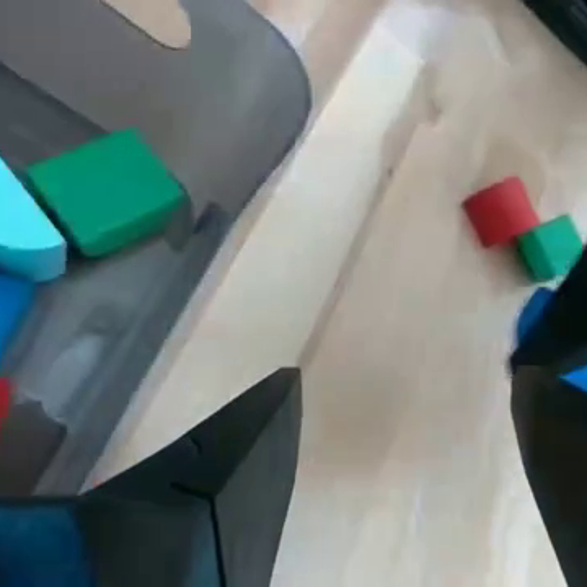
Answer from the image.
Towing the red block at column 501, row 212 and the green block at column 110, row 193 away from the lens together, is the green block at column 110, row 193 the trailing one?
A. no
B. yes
B

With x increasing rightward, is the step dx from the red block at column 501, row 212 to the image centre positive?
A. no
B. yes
A

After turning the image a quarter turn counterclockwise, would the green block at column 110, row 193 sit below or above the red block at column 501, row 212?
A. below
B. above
A

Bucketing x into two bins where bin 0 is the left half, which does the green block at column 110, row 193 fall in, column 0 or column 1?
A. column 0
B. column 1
A

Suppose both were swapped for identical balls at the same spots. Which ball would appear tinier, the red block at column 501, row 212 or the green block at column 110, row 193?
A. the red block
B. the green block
A

